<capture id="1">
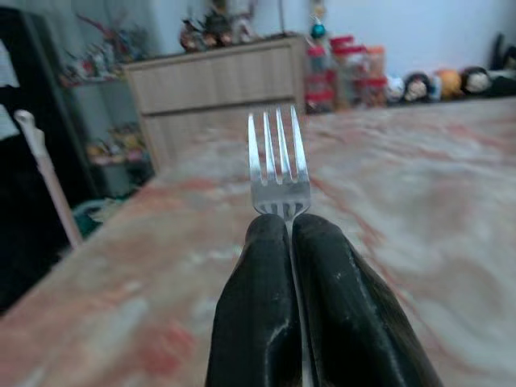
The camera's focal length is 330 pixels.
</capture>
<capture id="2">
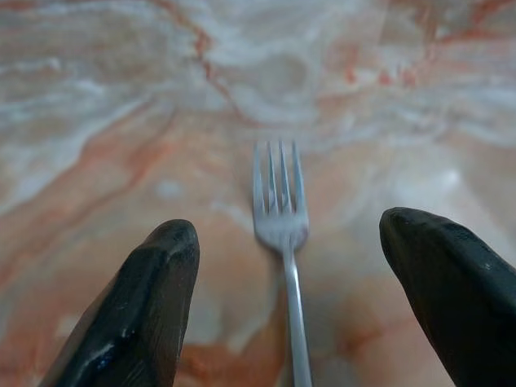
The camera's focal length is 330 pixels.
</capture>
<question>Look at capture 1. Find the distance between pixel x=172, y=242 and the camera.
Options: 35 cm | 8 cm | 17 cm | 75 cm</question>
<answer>35 cm</answer>
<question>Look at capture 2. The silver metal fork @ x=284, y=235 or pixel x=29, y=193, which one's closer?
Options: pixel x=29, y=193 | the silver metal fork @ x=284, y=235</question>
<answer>the silver metal fork @ x=284, y=235</answer>
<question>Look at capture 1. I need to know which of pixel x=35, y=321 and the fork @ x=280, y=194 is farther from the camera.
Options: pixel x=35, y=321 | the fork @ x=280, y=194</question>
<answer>pixel x=35, y=321</answer>
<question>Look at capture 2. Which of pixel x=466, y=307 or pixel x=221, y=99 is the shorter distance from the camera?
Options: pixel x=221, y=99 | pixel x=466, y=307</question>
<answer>pixel x=466, y=307</answer>
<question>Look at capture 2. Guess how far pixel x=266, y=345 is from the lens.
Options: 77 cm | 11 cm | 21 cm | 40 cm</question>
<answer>11 cm</answer>
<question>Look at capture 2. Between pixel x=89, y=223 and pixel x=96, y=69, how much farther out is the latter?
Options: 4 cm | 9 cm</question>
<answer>9 cm</answer>
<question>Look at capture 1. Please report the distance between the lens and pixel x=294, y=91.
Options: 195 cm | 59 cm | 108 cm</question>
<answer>108 cm</answer>
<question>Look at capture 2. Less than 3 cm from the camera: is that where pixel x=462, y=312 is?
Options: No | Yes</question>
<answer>No</answer>
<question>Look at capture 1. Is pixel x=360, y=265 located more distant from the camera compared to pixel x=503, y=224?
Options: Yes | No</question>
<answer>No</answer>
